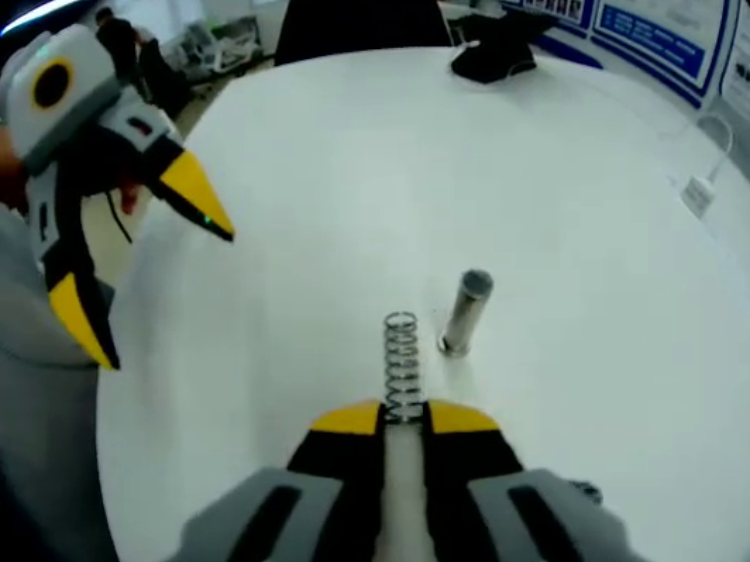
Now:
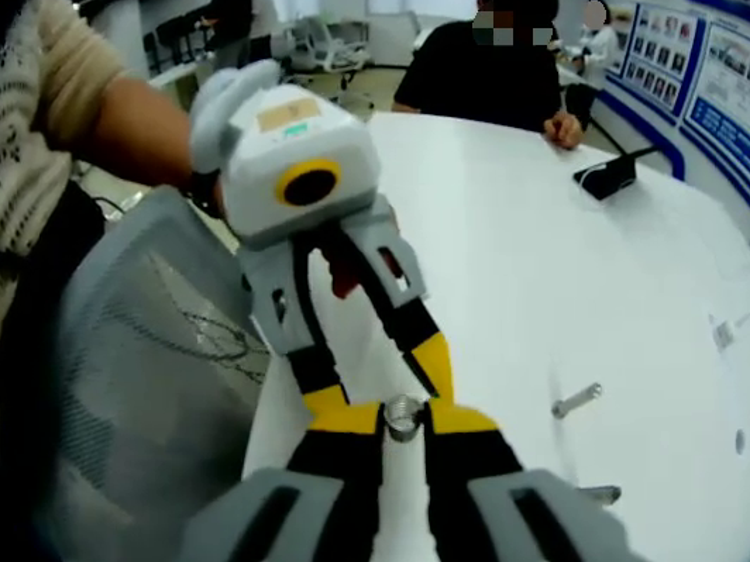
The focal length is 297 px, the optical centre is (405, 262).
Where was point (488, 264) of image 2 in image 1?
[323, 169]
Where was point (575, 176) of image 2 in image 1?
[452, 65]
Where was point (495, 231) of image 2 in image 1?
[337, 135]
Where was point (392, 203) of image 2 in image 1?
[223, 148]
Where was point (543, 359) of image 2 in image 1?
[409, 265]
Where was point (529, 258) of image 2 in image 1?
[382, 149]
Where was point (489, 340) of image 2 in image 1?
[318, 257]
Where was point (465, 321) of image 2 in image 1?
[285, 242]
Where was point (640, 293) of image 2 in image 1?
[561, 159]
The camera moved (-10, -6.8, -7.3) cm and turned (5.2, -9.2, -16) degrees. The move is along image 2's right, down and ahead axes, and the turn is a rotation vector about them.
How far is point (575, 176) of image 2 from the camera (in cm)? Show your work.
In image 1: (452, 65)
Lens distortion: too large to triangulate
Depth by eye ≈ 45.1 cm
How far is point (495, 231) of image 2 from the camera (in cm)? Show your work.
In image 1: (337, 135)
Lens distortion: too large to triangulate
Depth by eye ≈ 35.0 cm
